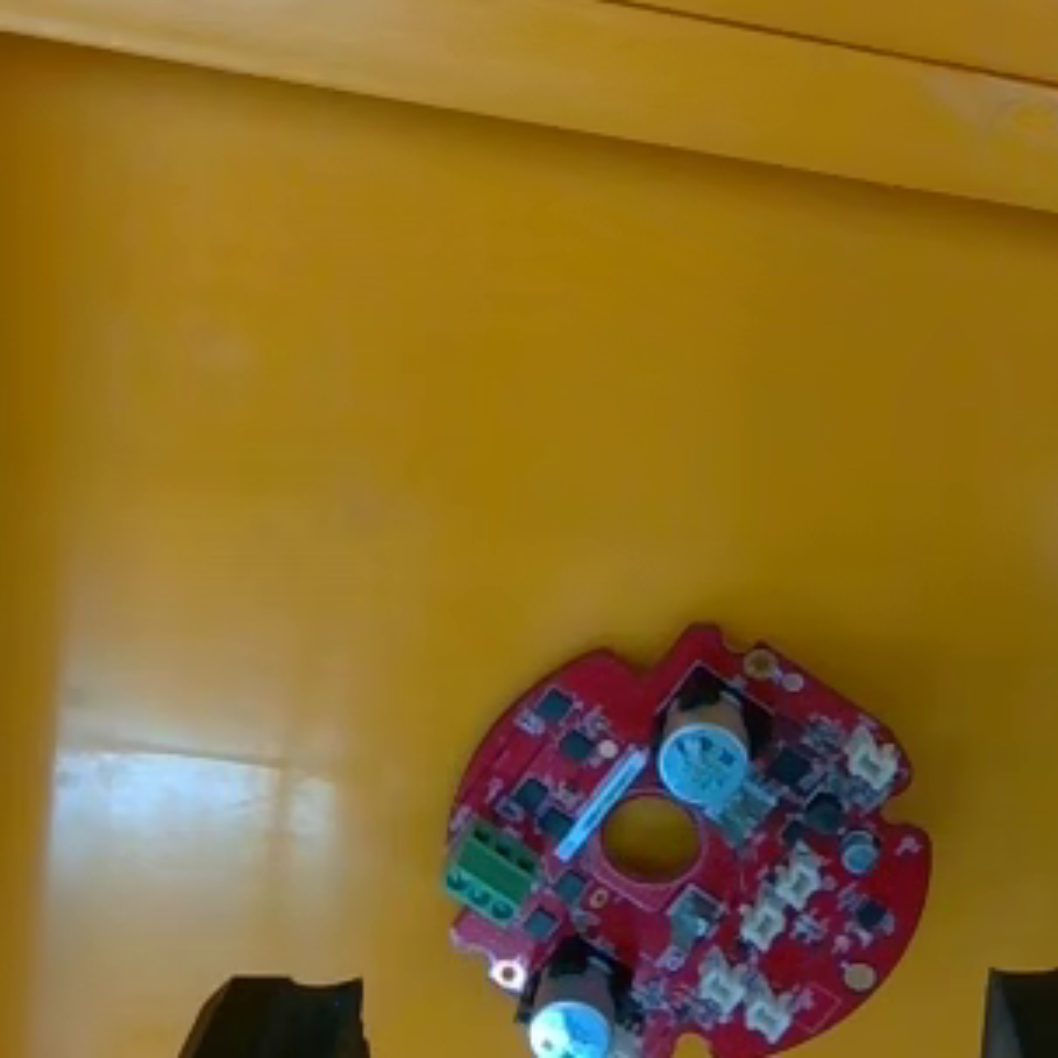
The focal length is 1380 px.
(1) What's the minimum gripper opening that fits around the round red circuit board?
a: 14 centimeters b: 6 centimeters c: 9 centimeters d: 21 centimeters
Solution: c
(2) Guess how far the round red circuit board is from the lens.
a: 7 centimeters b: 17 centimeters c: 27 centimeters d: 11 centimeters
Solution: c
